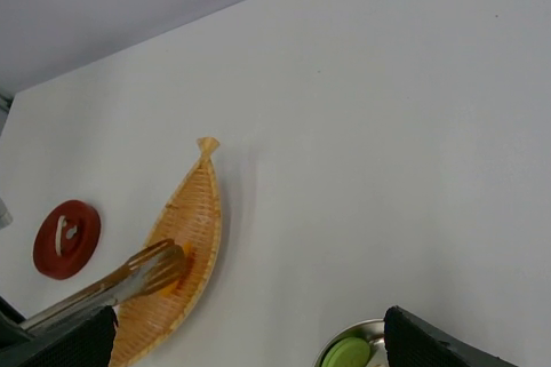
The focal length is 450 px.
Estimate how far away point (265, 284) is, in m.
0.449
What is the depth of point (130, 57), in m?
0.734
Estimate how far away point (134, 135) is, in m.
0.651
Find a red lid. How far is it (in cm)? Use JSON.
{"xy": [70, 229], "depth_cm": 61.2}
